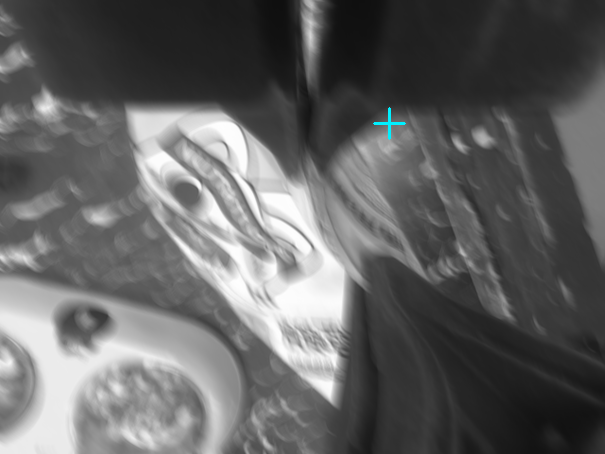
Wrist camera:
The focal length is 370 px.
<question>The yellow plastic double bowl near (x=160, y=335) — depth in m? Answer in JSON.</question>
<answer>{"result_m": 0.384}</answer>
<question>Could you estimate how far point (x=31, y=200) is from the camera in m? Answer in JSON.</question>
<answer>{"result_m": 0.389}</answer>
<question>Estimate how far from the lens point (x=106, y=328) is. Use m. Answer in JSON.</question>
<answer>{"result_m": 0.372}</answer>
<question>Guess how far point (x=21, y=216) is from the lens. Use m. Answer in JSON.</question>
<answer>{"result_m": 0.390}</answer>
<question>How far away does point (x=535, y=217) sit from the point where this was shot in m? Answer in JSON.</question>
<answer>{"result_m": 0.437}</answer>
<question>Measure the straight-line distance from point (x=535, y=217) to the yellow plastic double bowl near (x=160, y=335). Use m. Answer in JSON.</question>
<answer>{"result_m": 0.446}</answer>
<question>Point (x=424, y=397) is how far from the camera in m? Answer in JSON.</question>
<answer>{"result_m": 0.062}</answer>
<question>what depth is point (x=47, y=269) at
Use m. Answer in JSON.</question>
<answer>{"result_m": 0.397}</answer>
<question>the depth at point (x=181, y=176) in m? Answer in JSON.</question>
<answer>{"result_m": 0.198}</answer>
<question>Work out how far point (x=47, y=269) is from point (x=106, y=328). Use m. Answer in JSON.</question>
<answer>{"result_m": 0.099}</answer>
